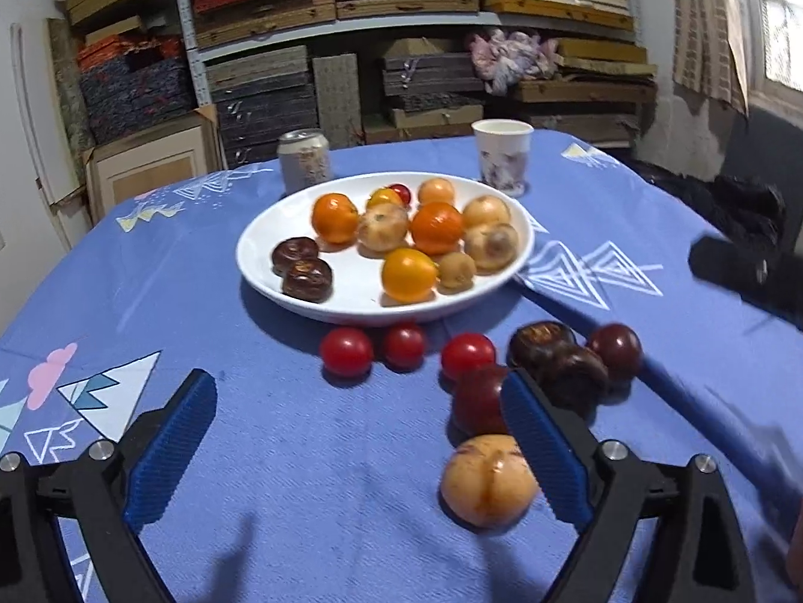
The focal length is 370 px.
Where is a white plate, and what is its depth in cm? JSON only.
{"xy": [291, 217], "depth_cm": 38.1}
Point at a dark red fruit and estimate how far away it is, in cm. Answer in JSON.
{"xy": [344, 350], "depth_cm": 21.2}
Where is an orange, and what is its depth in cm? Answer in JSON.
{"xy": [408, 274], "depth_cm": 24.4}
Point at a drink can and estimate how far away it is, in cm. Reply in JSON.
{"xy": [304, 149], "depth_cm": 42.2}
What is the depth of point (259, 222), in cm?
35.2
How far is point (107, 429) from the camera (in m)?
0.20
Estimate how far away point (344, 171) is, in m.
0.53
